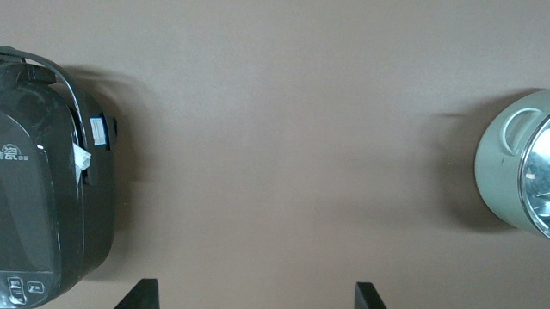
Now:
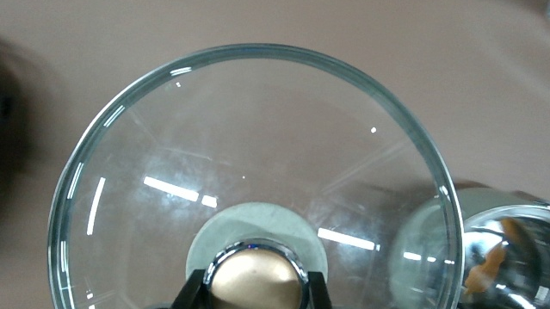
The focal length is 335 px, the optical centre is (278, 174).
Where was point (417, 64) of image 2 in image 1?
out of view
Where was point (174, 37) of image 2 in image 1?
[244, 29]
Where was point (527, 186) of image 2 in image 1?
out of view
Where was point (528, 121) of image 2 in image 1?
out of view
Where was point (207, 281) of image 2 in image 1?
moved
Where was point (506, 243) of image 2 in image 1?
out of view
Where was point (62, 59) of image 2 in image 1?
[151, 74]
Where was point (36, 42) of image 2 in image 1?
[126, 65]
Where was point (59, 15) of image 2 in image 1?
[140, 36]
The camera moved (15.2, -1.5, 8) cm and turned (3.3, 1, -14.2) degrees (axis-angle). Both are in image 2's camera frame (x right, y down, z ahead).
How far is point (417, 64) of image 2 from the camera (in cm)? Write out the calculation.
Same point in image 1: out of view, so can't triangulate
Depth ≈ 50.7 cm
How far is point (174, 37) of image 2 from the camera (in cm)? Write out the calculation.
Same point in image 1: (244, 29)
Lens distortion: small
With the camera's turn undone = (244, 29) rotated by (-3.3, -1, 14.2) degrees = (272, 47)
Parallax in x = 272 - 174 = 98 px
Pixels from centre = 272 - 278 = -6 px
Depth = (focal length · move right - pixels from centre · move ahead) / parallax = (335 · 15.2 - (-6) · 8) / 98 = (5092 - (-48)) / 98 = 5140 / 98 = 52.4 cm
